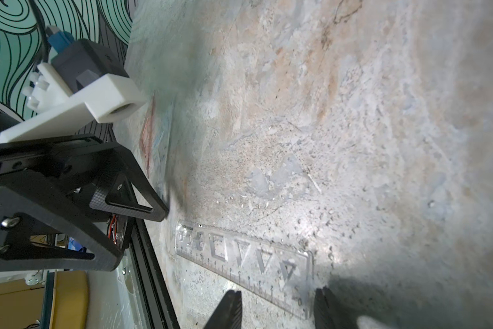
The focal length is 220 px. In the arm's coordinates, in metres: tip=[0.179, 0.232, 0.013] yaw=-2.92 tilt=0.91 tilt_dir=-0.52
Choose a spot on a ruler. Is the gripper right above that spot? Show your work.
Ruler: at (272, 270)
Going straight down, the gripper lands at: (296, 291)
Gap right in the image ≈ -0.016 m
Gap up in the image ≈ 0.006 m
Image right, in the arm's axes = (cos(yaw), sin(yaw)) = (cos(-2.92), sin(-2.92)) = (-0.976, -0.220)
Image up, in the arm's axes = (-sin(yaw), cos(yaw)) = (0.220, -0.976)
Move = gap right × image right + gap up × image up = -0.016 × (-0.976, -0.220) + 0.006 × (0.220, -0.976) = (0.017, -0.002) m
Target = tip + move = (0.179, 0.232) + (0.017, -0.002) = (0.196, 0.230) m
Length of the move = √(0.017² + (-0.002)²) = 0.017 m
Lined up (within 0.02 m)? 0.017 < 0.02, so yes
